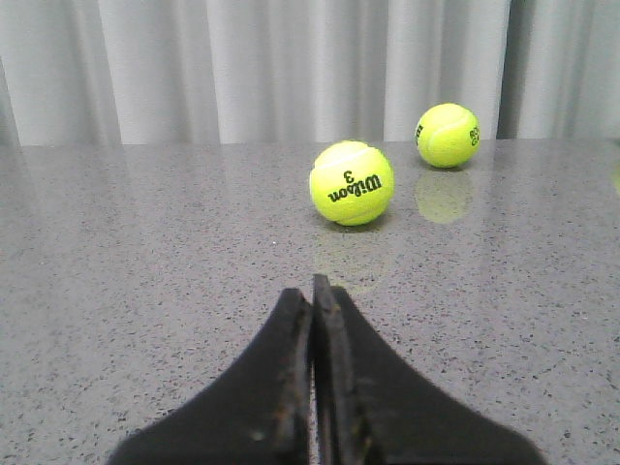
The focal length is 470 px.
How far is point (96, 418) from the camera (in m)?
0.22
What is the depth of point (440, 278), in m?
0.32
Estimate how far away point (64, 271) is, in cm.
36.1
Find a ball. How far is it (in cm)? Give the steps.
Position in the image: (352, 176)
Edge pixels: (351, 140), (351, 225)
Size in the image = 225 − 140 = 85 px
True size ≈ 6.9 cm
Distance from the camera = focal length × true size ÷ size in the image = 470 × 6.9 ÷ 85 = 38.2 cm
